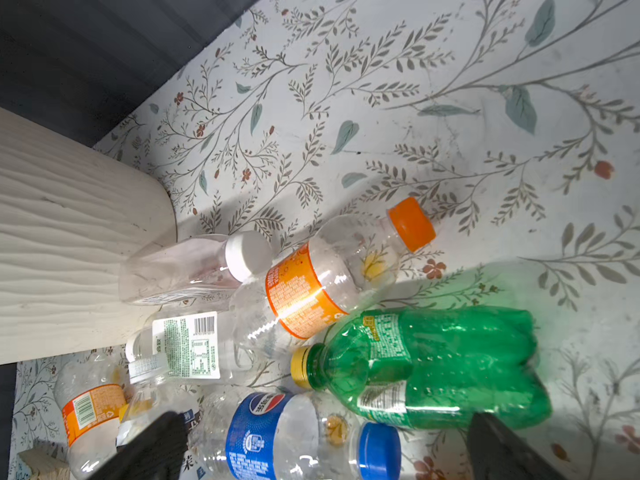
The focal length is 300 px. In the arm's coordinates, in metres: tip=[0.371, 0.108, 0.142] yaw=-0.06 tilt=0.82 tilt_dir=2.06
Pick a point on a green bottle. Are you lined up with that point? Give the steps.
Green bottle: at (438, 362)
Going straight down, the gripper lands at: (408, 383)
Gap right in the image ≈ 0.017 m
Gap up in the image ≈ 0.012 m
Image right, in the arm's axes = (cos(yaw), sin(yaw)) = (cos(-0.06), sin(-0.06)) = (0.998, -0.060)
Image up, in the arm's axes = (-sin(yaw), cos(yaw)) = (0.060, 0.998)
Move = gap right × image right + gap up × image up = 0.017 × (0.998, -0.060) + 0.012 × (0.060, 0.998) = (0.018, 0.011) m
Target = tip + move = (0.371, 0.108) + (0.018, 0.011) = (0.389, 0.119) m
Distance to move = √(0.018² + 0.011²) = 0.021 m
Lined up (within 0.02 m)? 0.021 ≥ 0.02, so no
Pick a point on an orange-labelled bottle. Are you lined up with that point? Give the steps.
Orange-labelled bottle: at (314, 288)
Going straight down, the gripper lands at: (408, 383)
Gap right in the image ≈ -0.056 m
Gap up in the image ≈ 0.054 m
Image right, in the arm's axes = (cos(yaw), sin(yaw)) = (cos(-0.06), sin(-0.06)) = (0.998, -0.060)
Image up, in the arm's axes = (-sin(yaw), cos(yaw)) = (0.060, 0.998)
Move = gap right × image right + gap up × image up = -0.056 × (0.998, -0.060) + 0.054 × (0.060, 0.998) = (-0.053, 0.057) m
Target = tip + move = (0.371, 0.108) + (-0.053, 0.057) = (0.318, 0.165) m
Distance to move = √((-0.053)² + 0.057²) = 0.078 m
Lined up (within 0.02 m)? 0.078 ≥ 0.02, so no
